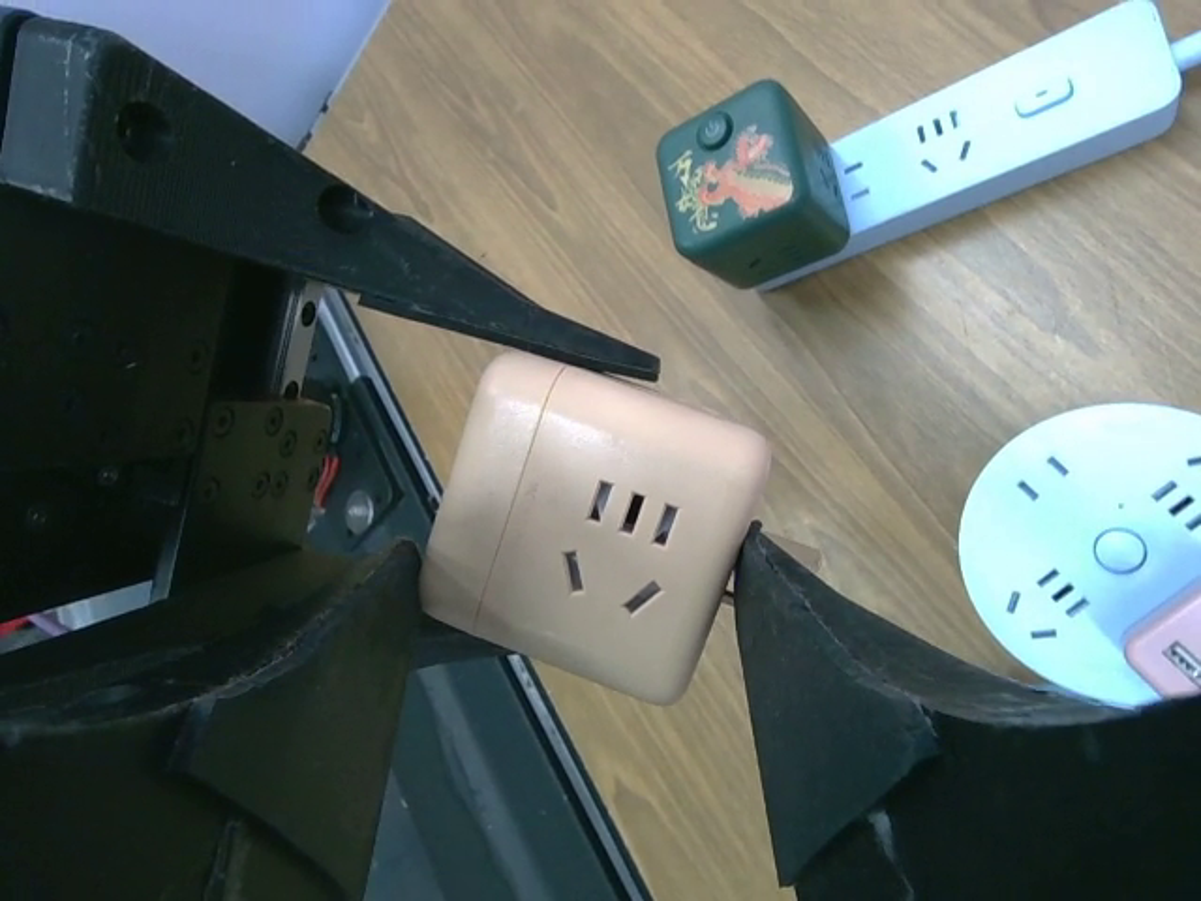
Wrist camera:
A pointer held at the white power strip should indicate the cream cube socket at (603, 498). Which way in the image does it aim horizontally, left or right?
left

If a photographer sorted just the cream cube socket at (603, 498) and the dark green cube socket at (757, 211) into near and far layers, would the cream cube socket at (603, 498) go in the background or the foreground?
the foreground

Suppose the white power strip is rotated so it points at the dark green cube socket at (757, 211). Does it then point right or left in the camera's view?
left

